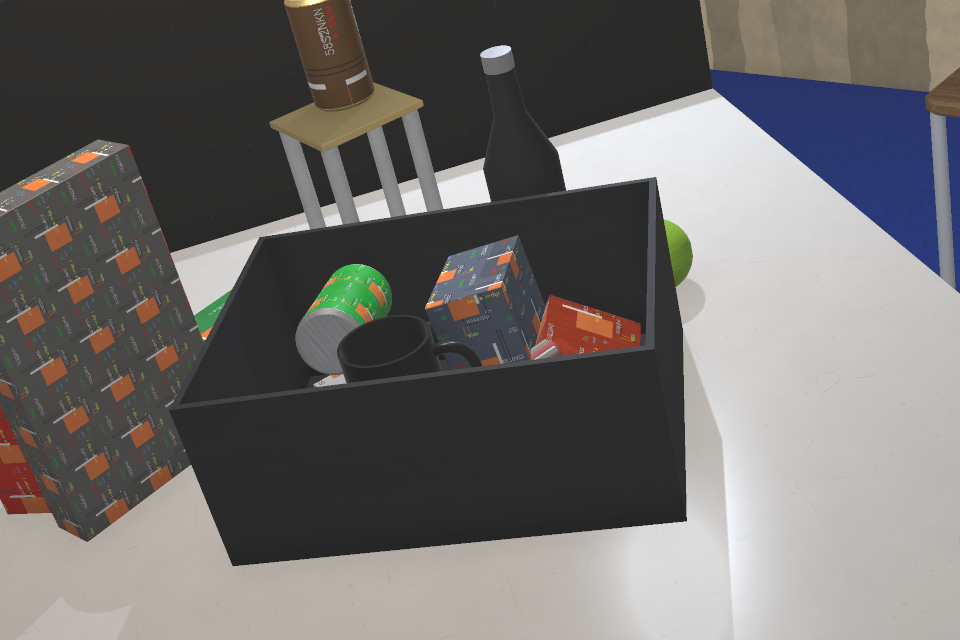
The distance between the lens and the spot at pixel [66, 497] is 4.2 feet.
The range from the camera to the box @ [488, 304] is 3.9 feet.
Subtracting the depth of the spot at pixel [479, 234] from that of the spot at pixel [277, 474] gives -0.6 feet.
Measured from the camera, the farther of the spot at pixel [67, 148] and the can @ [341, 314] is the spot at pixel [67, 148].
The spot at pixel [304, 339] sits 4.1 feet from the camera.
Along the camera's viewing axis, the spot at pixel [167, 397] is 4.4 feet out.
